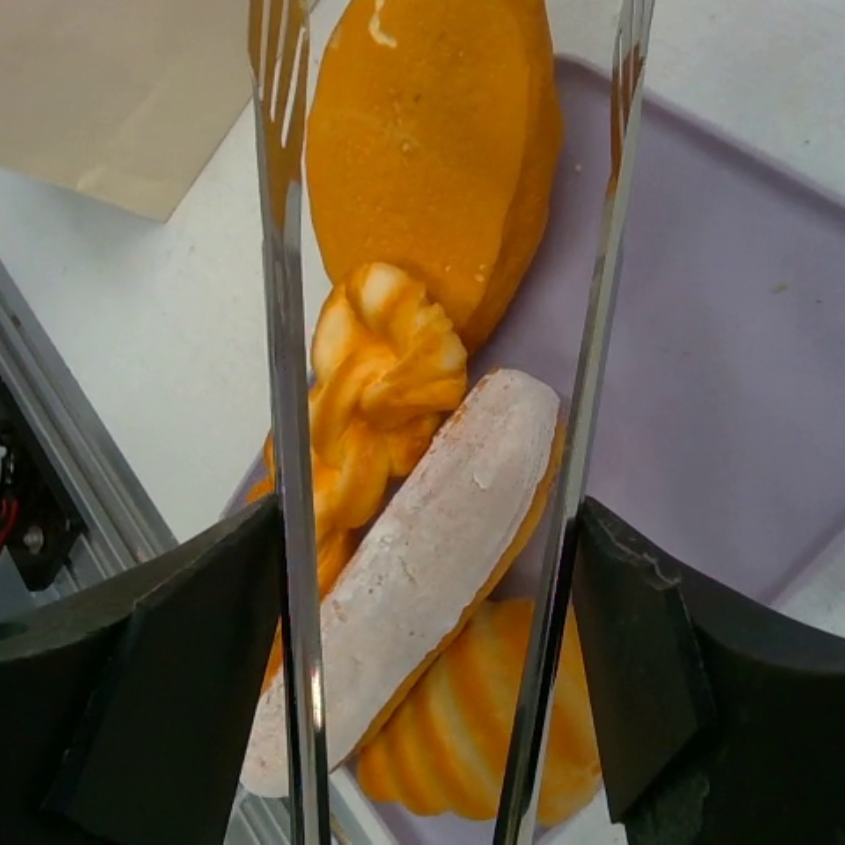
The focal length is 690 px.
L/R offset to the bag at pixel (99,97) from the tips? That's 18 centimeters to the left.
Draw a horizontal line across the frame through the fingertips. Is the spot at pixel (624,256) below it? No.
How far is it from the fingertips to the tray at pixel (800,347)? Estimated at 16 centimeters.
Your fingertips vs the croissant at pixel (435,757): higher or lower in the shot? The fingertips are higher in the shot.
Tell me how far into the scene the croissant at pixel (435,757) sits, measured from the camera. About 25 centimeters.
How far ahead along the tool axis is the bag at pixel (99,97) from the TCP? It's 27 centimeters.
